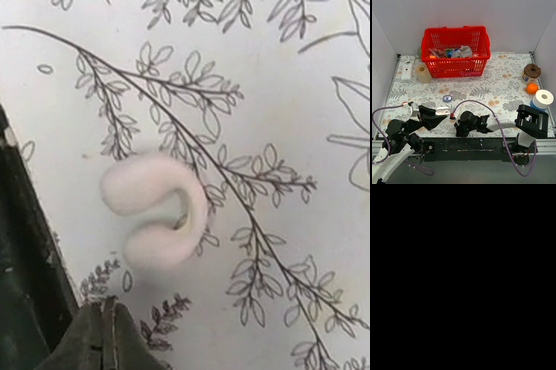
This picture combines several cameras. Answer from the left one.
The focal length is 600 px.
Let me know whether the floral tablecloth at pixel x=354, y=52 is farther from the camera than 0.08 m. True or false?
True
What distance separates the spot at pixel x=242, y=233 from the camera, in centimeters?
It's about 14.1 cm away.
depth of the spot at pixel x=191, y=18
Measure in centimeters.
About 14.3 cm from the camera.
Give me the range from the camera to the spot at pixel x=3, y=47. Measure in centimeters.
It's 15.6 cm away.
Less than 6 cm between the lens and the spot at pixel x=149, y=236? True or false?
False
